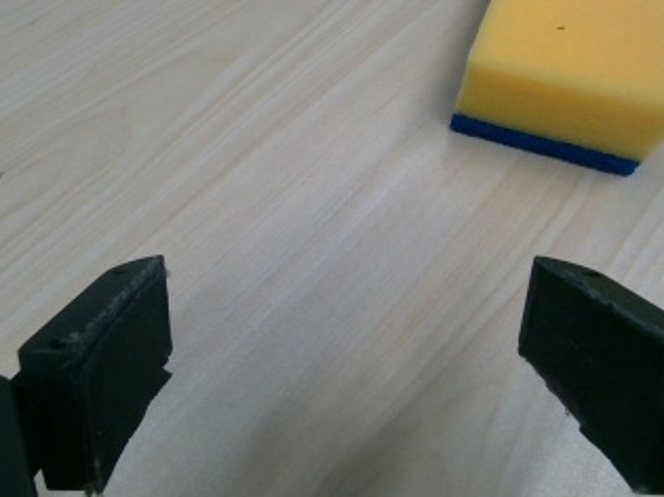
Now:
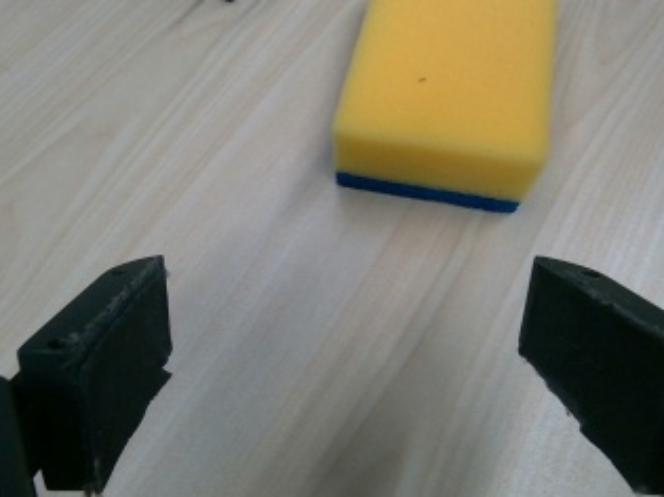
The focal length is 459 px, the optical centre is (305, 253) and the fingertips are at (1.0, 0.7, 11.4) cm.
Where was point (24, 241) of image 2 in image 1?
[134, 139]
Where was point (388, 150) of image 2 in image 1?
[520, 88]
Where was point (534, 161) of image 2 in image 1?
out of view
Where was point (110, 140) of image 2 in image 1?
[227, 64]
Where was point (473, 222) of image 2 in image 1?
[584, 182]
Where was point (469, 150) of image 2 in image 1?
[605, 93]
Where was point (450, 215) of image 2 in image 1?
[560, 173]
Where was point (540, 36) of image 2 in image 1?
out of view
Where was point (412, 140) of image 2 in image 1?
[547, 77]
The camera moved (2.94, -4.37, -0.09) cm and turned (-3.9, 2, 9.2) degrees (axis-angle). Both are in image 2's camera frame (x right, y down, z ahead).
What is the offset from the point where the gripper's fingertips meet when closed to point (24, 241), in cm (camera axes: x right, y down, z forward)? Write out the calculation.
In image 1: (134, 139)
Lens distortion: small
With the camera's turn undone = (134, 139) rotated by (3.9, -2, -9.2) degrees = (93, 135)
Shift in y = 135 − 241 = -106 px
Pixels from centre = 135 − 253 = -118 px
Depth = (focal length × move down − pixels from centre × move ahead) ÷ shift = (459 × (-4.37) − (-118) × (-0.09)) ÷ (-106) = (-2005.83 − 10.62) ÷ (-106) = -2016.45 ÷ (-106) = 19.0 cm
Right of the camera = (x − centre x) × depth ÷ focal length = (24 − 305) × 19.0 ÷ 459 = -11.6 cm
Down from the camera = (y − centre y) × depth ÷ focal length = (241 − 253) × 19.0 ÷ 459 = -0.5 cm
From the fingertips = (right, down, depth) − fingertips = (-11.6, -0.5, 19.0) − (1.0, 0.7, 11.4) = (-12.6, -1.2, 7.6) cm
Between the fingers? no
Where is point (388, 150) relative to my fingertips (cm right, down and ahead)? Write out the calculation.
In image 1: (520, 88)
Lens distortion: small
With the camera's turn undone = (520, 88) rotated by (3.9, -2, -9.2) degrees = (475, 23)
Shift in y = 23 − 150 = -127 px
Pixels from centre = 23 − 253 = -230 px
Depth = (focal length × move down − pixels from centre × move ahead) ÷ shift = (459 × (-4.37) − (-230) × (-0.09)) ÷ (-127) = (-2005.83 − 20.7) ÷ (-127) = -2026.53 ÷ (-127) = 16.0 cm
Right of the camera = (x − centre x) × depth ÷ focal length = (388 − 305) × 16.0 ÷ 459 = 2.9 cm
Down from the camera = (y − centre y) × depth ÷ focal length = (150 − 253) × 16.0 ÷ 459 = -3.6 cm
From the fingertips = (right, down, depth) − fingertips = (2.9, -3.6, 16.0) − (1.0, 0.7, 11.4) = (1.9, -4.3, 4.6) cm
Between the fingers? no
